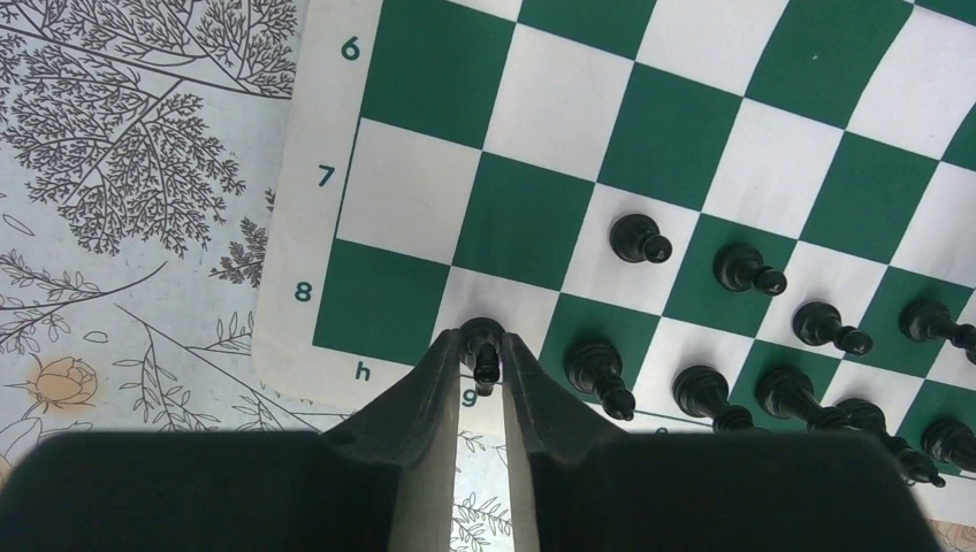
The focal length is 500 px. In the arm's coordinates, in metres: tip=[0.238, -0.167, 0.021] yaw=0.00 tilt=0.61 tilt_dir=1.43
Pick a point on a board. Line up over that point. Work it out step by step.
Board: pixel (506, 121)
Going straight down, the gripper lands at: (480, 330)
Gap right in the picture ≈ 0.008 m
Gap up in the picture ≈ 0.064 m
Picture right, in the arm's axes = (cos(yaw), sin(yaw)) = (cos(0.00), sin(0.00)) = (1.000, 0.000)
Picture up, in the arm's axes = (-sin(yaw), cos(yaw)) = (0.000, 1.000)
Move = gap right × picture right + gap up × picture up = 0.008 × (1.000, 0.000) + 0.064 × (0.000, 1.000) = (0.008, 0.064) m
Goal = tip + move = (0.238, -0.167) + (0.008, 0.064) = (0.246, -0.103) m
Length of the move = √(0.008² + 0.064²) = 0.064 m
Lined up before moving (within 0.02 m)? 0.064 ≥ 0.02, so no
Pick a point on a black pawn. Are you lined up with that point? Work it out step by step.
Black pawn: pixel (818, 328)
Going straight down, the gripper lands at: (480, 330)
Gap right in the picture ≈ 0.116 m
Gap up in the picture ≈ -0.002 m
Picture right, in the arm's axes = (cos(yaw), sin(yaw)) = (cos(0.00), sin(0.00)) = (1.000, 0.000)
Picture up, in the arm's axes = (-sin(yaw), cos(yaw)) = (0.000, 1.000)
Move = gap right × picture right + gap up × picture up = 0.116 × (1.000, 0.000) + (-0.002) × (0.000, 1.000) = (0.116, -0.002) m
Goal = tip + move = (0.238, -0.167) + (0.116, -0.002) = (0.354, -0.169) m
Length of the move = √(0.116² + (-0.002)²) = 0.116 m
Lined up (within 0.02 m)? 0.116 ≥ 0.02, so no
